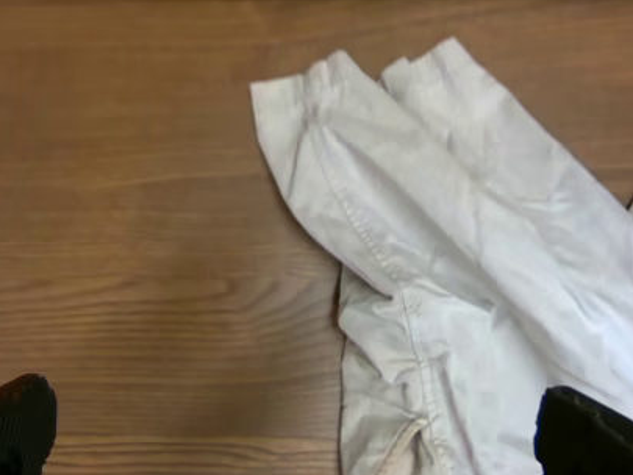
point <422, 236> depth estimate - 40 centimeters
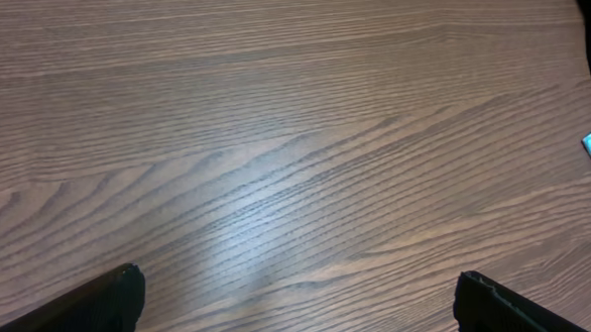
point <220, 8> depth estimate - 32 centimeters
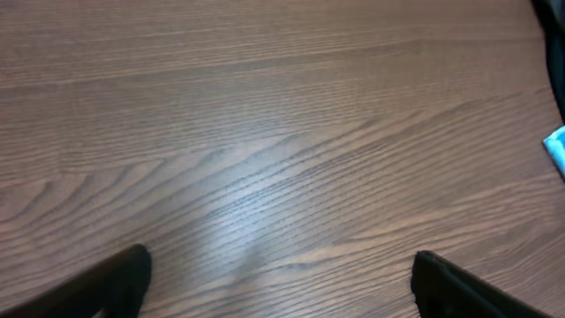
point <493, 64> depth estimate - 43 centimeters
